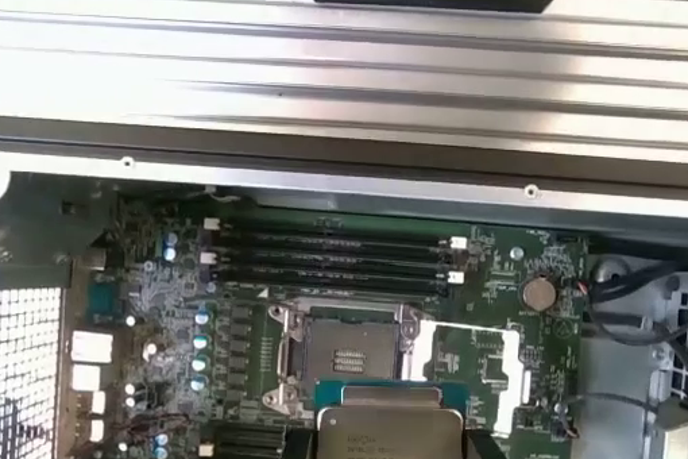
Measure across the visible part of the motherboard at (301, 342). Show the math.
Physical size ~ 28.3 cm
Opposite edges: (126, 347), (580, 336)
Size in the image = sqrt((580 - 126)**2 + (347 - 336)**2) = 454 px
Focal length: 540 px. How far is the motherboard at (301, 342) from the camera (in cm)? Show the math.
Depth = focal length * physical size / size in the image = 540 * 28.3 / 454 = 33.7 cm
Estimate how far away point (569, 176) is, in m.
0.18
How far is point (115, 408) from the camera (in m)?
0.33
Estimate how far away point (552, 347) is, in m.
0.33
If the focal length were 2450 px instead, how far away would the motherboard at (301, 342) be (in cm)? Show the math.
Depth = focal length * physical size / size in the image = 2450 * 28.3 / 454 = 152.7 cm
